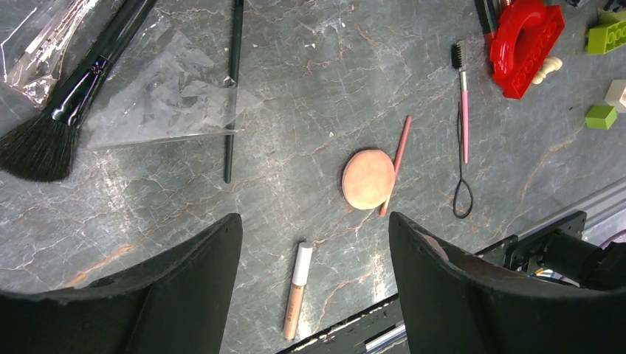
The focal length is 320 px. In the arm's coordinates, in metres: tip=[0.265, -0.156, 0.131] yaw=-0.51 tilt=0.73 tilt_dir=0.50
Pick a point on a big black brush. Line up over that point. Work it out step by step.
Big black brush: pixel (38, 145)
Spot straight below the gripper: (248, 163)
Offset right in the image ≈ -0.124 m
Offset up in the image ≈ 0.028 m
Image right, in the arm's axes = (cos(yaw), sin(yaw)) = (cos(-0.51), sin(-0.51)) = (0.873, -0.488)
Image up, in the arm's axes = (-sin(yaw), cos(yaw)) = (0.488, 0.873)
Move = offset right · image right + offset up · image up = -0.124 · (0.873, -0.488) + 0.028 · (0.488, 0.873) = (-0.095, 0.085) m
Target = tip + move = (0.265, -0.156) + (-0.095, 0.085) = (0.170, -0.071) m
Distance to move = √((-0.095)² + 0.085²) = 0.127 m
Lined up already (within 0.02 m)? 0.127 ≥ 0.02, so no
